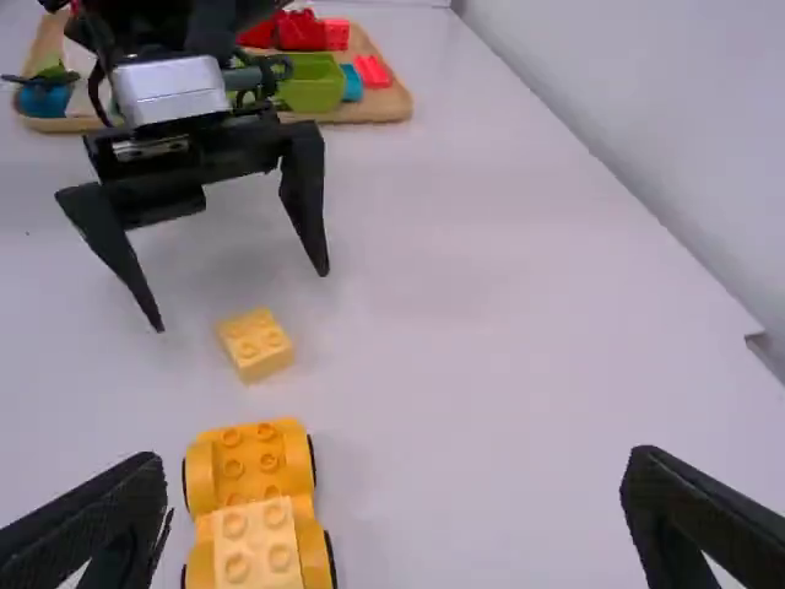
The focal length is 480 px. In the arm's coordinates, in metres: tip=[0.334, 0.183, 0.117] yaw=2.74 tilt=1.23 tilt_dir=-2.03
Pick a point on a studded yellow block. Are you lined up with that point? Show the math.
Studded yellow block: at (254, 340)
Spot straight below the gripper: below the picture
Offset right in the picture ~ -0.063 m
Offset up in the picture ~ 0.136 m
Picture right, in the arm's axes = (cos(yaw), sin(yaw)) = (cos(2.74), sin(2.74)) = (-0.920, 0.391)
Picture up, in the arm's axes = (-sin(yaw), cos(yaw)) = (-0.391, -0.920)
Move = offset right * picture right + offset up * picture up = -0.063 * (-0.920, 0.391) + 0.136 * (-0.391, -0.920) = (0.005, -0.150) m
Target = tip + move = (0.334, 0.183) + (0.005, -0.150) = (0.339, 0.033) m
Length of the move = sqrt(0.005**2 + (-0.150)**2) = 0.150 m
Lined up (within 0.02 m)? 0.150 >= 0.02, so no
